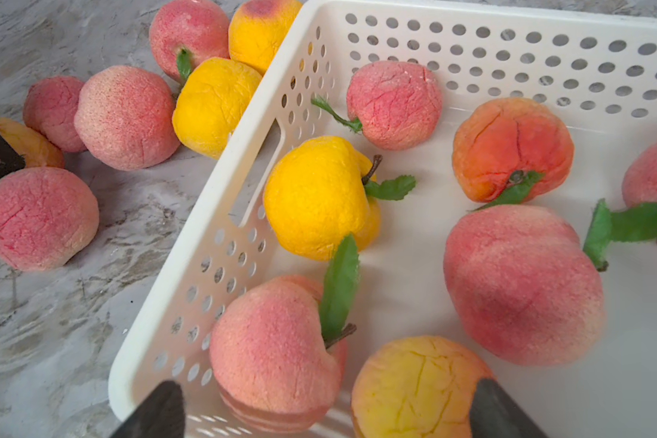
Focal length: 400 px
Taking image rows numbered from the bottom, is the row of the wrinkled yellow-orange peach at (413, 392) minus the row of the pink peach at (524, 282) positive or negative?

negative

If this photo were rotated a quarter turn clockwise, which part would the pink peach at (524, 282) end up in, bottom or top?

bottom

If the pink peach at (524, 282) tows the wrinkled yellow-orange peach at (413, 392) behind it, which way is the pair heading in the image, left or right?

right

